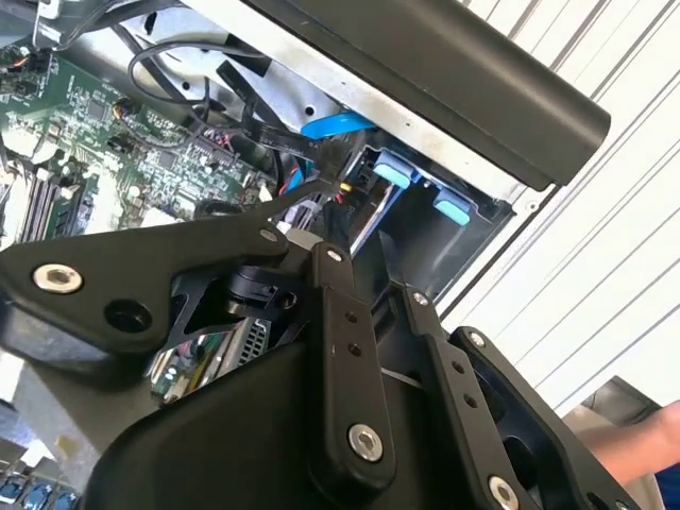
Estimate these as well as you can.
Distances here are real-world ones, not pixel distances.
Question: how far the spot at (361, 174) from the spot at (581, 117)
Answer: 8.7 cm

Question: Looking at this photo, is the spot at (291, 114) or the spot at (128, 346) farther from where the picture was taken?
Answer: The spot at (291, 114)

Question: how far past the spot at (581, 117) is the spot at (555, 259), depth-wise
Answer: 20.9 cm

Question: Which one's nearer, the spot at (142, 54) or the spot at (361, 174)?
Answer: The spot at (361, 174)

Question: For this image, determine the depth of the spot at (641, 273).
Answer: 36.5 cm

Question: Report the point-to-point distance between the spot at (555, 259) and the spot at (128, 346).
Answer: 37.3 cm

